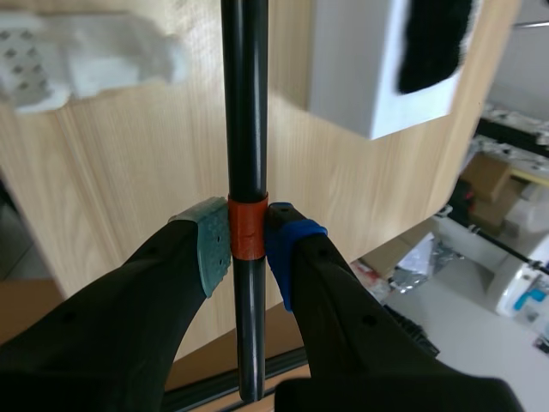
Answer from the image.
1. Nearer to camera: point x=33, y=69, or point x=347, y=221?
point x=33, y=69
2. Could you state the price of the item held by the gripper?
The photo cannot show its price.
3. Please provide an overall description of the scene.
Two dark gripper fingers, one with a teal pad and the other with a blue one, hold a slender item around its coloured band. Behind it is a light wood-grain surface bearing a white, perforated item and a white block-like object with a dark fuzzy patch. Cardboard and assorted clutter are visible in the blurred background to the right.
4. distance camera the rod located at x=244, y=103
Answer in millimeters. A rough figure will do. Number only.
96
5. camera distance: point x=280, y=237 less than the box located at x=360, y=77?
Yes.
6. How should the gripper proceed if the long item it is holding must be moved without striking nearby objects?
Maintain a firm grip, lift it clear of the surface, and move it slowly while keeping both ends away from surrounding objects.
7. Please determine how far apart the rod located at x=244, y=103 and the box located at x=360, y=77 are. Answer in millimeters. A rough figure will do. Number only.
182
